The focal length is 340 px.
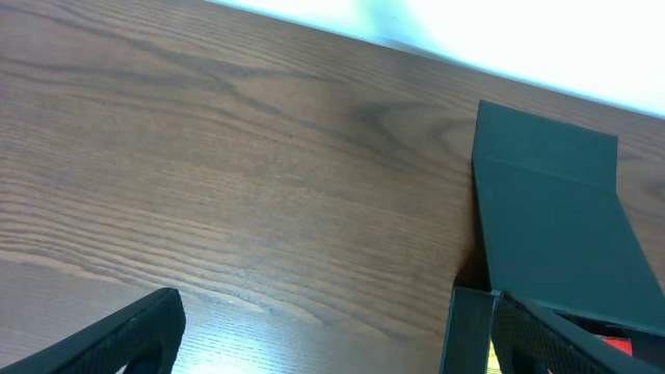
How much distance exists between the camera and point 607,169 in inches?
17.57

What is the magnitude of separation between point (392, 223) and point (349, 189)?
0.07m

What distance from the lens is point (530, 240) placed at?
0.36m

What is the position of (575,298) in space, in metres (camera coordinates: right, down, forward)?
(0.238, 0.110, 0.331)

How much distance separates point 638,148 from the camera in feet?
1.51

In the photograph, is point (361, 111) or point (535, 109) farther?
point (535, 109)

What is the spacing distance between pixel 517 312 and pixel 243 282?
33.2cm

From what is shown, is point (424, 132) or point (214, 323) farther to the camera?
point (424, 132)

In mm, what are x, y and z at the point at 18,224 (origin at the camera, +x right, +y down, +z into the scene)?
(-339, 40, 357)

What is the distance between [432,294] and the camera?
1.287ft

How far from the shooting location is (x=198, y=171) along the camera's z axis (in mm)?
388

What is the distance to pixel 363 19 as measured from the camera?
42.4 centimetres

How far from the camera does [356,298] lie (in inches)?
15.04

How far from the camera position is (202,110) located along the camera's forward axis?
403 millimetres

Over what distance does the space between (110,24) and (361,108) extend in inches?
12.80

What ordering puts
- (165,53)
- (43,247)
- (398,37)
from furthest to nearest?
(398,37) > (165,53) > (43,247)

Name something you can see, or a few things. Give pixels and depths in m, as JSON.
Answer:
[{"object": "container", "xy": [550, 208], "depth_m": 0.400}]

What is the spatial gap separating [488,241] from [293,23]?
35.6 cm
